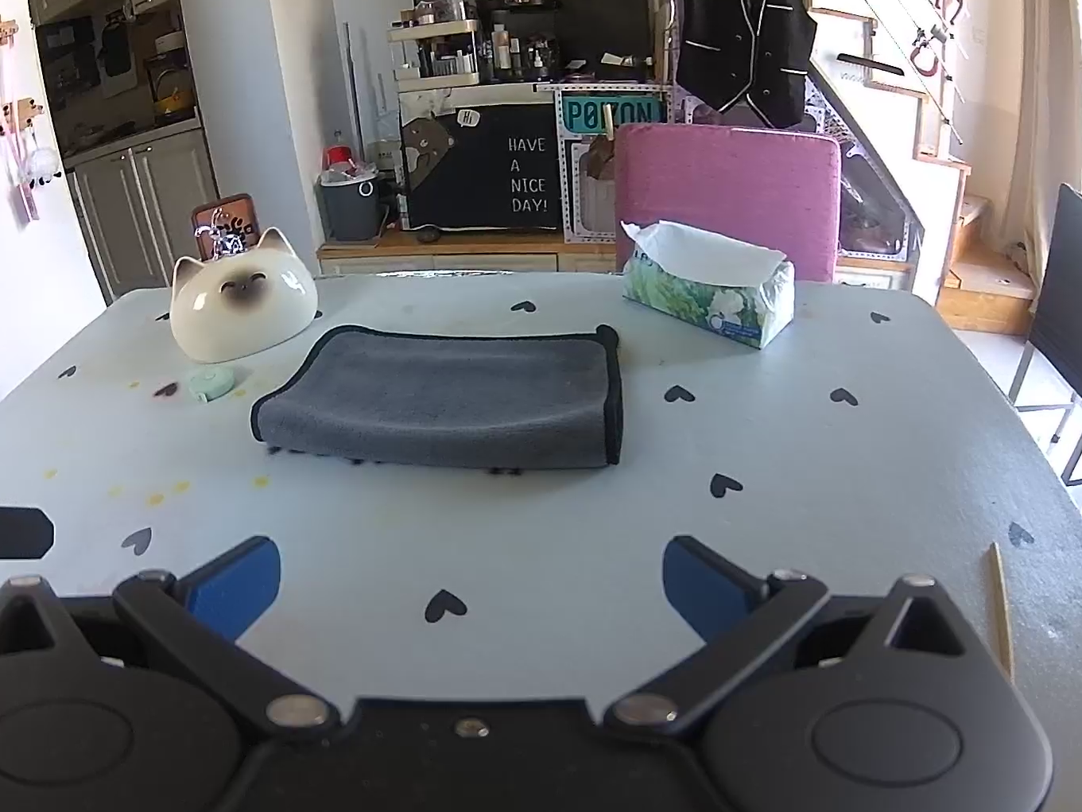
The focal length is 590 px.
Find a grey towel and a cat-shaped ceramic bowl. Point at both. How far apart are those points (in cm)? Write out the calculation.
Grey towel: at (425, 400), depth ≈ 49.8 cm
Cat-shaped ceramic bowl: at (240, 304), depth ≈ 58.8 cm
Difference in the image plane ≈ 23.0 cm
Depth difference = 58.8 - 49.8 = 9.0 cm
Total distance = sqrt(difference in the image plane^2 + depth difference^2) = sqrt(23.0^2 + 9.0^2) = 24.7 cm
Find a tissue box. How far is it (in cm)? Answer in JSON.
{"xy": [726, 285], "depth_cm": 50.2}
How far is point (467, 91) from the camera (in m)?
1.923
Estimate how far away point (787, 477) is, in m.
0.388
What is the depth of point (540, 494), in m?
0.406
